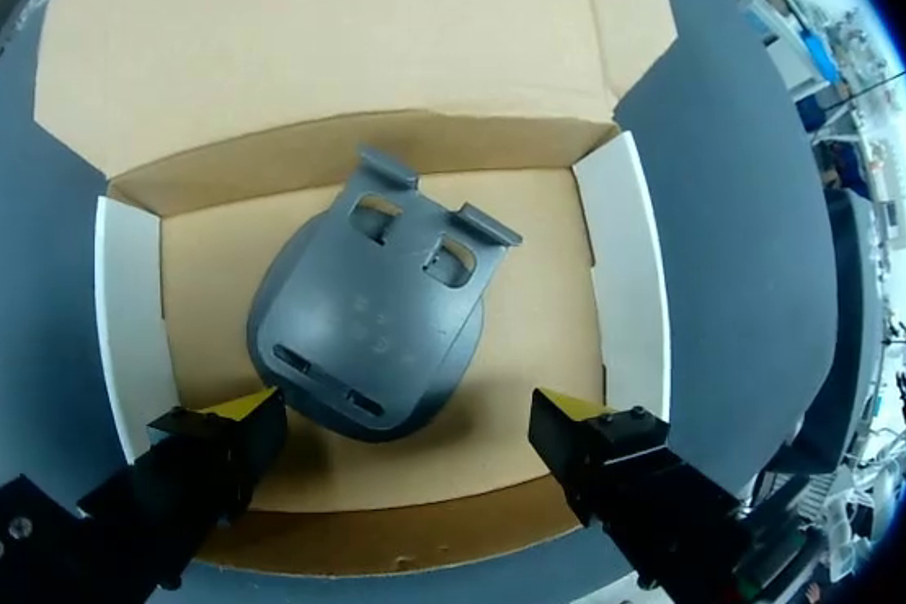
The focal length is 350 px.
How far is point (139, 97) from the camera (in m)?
0.080
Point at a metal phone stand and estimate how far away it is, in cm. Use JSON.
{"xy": [368, 332], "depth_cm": 11.5}
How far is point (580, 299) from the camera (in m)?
0.138
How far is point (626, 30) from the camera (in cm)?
9.0
